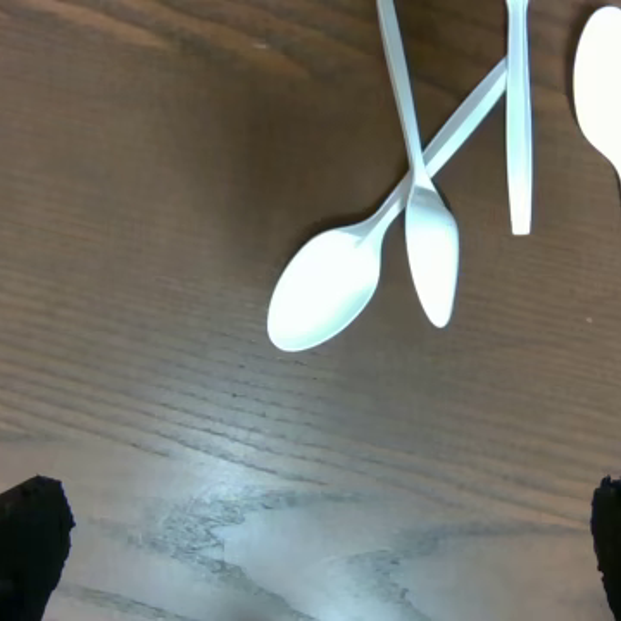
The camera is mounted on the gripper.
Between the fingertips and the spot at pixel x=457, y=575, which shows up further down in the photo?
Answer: The spot at pixel x=457, y=575.
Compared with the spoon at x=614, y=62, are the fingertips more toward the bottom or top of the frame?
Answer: Bottom.
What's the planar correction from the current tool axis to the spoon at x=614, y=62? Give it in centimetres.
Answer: Right: 12.6 centimetres, up: 6.3 centimetres.
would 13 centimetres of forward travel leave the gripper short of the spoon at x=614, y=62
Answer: Yes.
